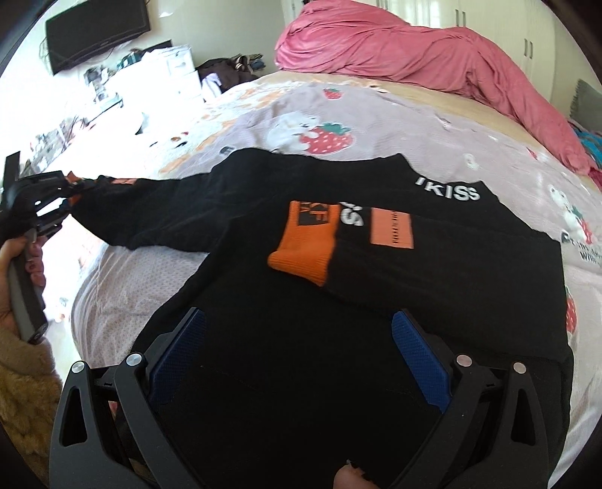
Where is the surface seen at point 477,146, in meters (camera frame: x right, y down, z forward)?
(0.364, -0.205, 0.334)

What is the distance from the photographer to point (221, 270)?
19.0 cm

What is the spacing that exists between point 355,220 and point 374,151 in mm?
172

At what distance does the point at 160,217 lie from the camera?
0.26 m

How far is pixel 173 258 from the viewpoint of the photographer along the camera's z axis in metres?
0.22

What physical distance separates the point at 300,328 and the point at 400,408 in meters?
0.09

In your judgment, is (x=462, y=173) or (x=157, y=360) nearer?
(x=157, y=360)

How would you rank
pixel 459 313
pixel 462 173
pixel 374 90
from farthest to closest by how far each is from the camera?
pixel 374 90, pixel 462 173, pixel 459 313

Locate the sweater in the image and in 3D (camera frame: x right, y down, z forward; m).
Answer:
(339, 301), at (0.030, 0.040, 0.168)

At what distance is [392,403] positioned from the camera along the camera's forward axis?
116 millimetres

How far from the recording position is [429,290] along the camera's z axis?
0.16m

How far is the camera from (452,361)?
0.06m

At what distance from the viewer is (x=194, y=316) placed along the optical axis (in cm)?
9.9

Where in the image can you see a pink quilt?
(414, 53)

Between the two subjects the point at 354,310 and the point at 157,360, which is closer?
the point at 157,360

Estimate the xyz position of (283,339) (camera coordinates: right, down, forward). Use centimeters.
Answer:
(-1.1, 6.4, 15.3)

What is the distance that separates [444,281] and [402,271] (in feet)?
0.13

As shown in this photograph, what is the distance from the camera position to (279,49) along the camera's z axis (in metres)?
0.96

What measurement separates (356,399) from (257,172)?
0.25 meters
